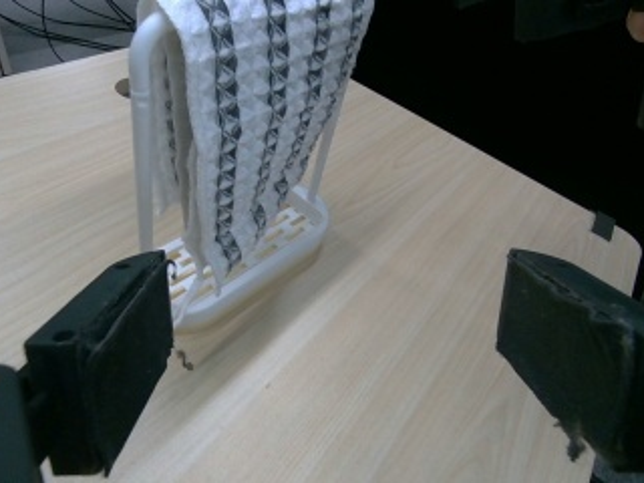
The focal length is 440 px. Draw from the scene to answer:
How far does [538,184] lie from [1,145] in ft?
1.796

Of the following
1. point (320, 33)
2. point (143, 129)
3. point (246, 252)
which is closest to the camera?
point (143, 129)

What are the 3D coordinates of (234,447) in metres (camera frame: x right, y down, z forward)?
(-0.049, 0.115, 0.241)

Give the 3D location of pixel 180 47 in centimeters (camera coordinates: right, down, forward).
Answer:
(-5.6, -7.6, 16.8)

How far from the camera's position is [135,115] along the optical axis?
16.9 cm

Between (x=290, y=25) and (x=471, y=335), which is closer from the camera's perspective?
(x=290, y=25)

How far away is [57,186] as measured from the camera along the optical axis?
34.0 centimetres

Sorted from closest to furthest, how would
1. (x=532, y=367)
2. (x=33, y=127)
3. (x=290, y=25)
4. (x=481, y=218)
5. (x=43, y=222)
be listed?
1. (x=532, y=367)
2. (x=290, y=25)
3. (x=43, y=222)
4. (x=33, y=127)
5. (x=481, y=218)

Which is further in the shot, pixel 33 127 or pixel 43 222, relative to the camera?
pixel 33 127

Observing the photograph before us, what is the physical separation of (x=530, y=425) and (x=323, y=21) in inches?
11.15

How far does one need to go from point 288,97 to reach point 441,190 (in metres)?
0.282

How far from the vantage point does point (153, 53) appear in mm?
159

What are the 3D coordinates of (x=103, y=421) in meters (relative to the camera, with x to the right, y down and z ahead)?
(-0.033, 0.027, 0.065)

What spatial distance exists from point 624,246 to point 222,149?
45.8 cm

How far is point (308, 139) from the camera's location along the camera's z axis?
278 millimetres

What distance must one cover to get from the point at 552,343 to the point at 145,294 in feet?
0.242

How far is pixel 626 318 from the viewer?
0.220 ft

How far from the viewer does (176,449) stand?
9.17 inches

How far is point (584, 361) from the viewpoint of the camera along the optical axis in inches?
2.83

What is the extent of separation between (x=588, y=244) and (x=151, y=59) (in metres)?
0.456

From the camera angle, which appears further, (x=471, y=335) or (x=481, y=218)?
(x=481, y=218)

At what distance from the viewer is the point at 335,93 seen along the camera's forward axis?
27.2 cm

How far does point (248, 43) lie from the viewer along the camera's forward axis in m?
0.179
